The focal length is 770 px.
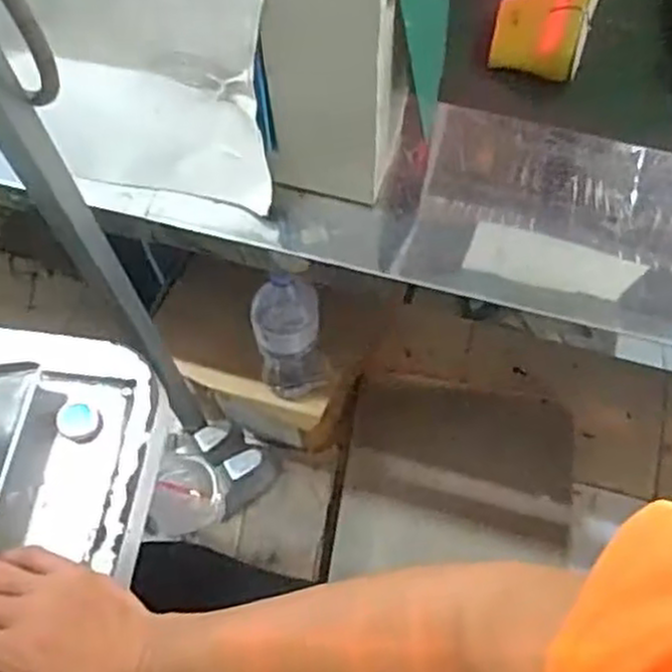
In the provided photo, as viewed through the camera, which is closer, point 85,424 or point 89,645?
point 89,645

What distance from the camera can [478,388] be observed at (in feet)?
4.89

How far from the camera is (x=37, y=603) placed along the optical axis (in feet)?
1.60

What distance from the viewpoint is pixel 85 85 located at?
722 mm

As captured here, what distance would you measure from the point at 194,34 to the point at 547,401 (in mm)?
1059

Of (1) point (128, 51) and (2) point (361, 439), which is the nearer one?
(1) point (128, 51)

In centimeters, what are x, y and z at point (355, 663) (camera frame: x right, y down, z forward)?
(1.1, 17.4, 42.7)

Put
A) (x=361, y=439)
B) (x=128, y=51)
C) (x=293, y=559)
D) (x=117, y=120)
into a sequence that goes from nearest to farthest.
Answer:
(x=128, y=51), (x=117, y=120), (x=293, y=559), (x=361, y=439)

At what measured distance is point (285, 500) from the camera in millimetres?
1319

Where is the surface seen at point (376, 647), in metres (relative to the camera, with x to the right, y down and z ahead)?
(0.022, 0.163, 0.418)

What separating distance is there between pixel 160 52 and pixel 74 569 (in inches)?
16.90

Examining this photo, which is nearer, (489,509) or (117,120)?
(117,120)

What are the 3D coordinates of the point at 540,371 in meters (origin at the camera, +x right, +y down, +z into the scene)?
(0.395, 0.067, 1.485)

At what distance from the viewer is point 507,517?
54.13 inches

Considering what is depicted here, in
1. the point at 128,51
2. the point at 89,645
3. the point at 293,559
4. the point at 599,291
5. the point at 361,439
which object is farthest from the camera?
the point at 599,291

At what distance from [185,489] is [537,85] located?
670 mm

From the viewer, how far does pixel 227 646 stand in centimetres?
46.6

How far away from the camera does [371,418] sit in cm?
146.9

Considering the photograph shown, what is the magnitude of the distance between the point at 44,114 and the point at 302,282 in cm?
36.6

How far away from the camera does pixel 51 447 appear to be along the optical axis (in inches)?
22.90

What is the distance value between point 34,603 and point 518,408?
113.4 cm

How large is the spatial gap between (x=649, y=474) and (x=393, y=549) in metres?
0.50

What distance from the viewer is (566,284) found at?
1853 millimetres
